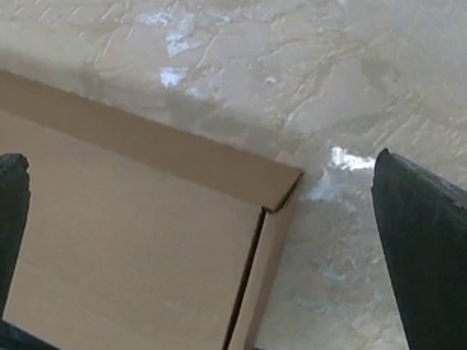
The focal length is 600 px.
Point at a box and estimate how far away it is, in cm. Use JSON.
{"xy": [158, 225], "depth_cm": 22.1}
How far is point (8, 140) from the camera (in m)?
0.241
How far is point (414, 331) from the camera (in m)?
0.120
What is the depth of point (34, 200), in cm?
24.0
